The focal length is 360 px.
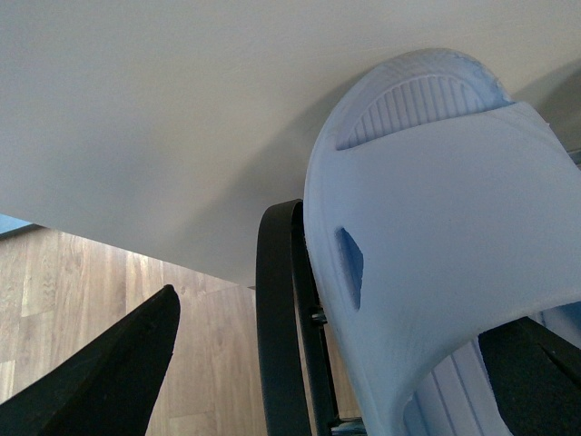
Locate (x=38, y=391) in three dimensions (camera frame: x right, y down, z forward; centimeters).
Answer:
(-4.4, 2.9, 6.3)

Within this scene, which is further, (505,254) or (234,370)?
(234,370)

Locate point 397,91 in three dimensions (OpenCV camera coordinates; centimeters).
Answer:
(4.5, -5.5, 15.0)

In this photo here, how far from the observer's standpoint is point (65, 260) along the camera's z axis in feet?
2.923

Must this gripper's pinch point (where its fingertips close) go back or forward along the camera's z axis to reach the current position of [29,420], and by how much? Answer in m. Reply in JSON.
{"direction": "back", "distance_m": 0.045}

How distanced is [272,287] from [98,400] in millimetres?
78

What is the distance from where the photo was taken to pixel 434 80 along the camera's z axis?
150 millimetres

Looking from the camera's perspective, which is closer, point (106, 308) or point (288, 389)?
point (288, 389)

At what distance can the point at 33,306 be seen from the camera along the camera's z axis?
87.8 centimetres

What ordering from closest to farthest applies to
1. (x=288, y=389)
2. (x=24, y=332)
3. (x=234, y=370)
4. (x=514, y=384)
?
(x=514, y=384) → (x=288, y=389) → (x=234, y=370) → (x=24, y=332)

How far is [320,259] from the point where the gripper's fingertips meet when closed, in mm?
36

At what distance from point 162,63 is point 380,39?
0.087 m

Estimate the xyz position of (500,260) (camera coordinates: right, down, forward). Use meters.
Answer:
(0.054, 0.009, 0.092)

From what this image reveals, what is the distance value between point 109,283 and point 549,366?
2.968 feet

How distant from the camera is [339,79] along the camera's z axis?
0.158m

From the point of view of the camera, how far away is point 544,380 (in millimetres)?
74

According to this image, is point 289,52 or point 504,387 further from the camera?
point 289,52

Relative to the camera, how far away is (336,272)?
0.128 m

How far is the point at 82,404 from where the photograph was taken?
0.062 m

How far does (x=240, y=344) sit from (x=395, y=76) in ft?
2.131

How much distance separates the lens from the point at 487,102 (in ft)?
0.500

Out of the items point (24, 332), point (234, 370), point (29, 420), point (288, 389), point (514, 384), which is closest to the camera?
point (29, 420)

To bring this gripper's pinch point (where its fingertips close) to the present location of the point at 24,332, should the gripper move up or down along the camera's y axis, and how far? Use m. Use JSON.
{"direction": "down", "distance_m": 0.242}

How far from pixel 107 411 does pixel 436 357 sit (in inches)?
2.93

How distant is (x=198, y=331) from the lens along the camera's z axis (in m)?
0.741

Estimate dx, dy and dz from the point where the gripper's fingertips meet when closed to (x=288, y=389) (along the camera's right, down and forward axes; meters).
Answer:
(-0.009, 0.035, 0.020)

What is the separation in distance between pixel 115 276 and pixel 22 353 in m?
0.293
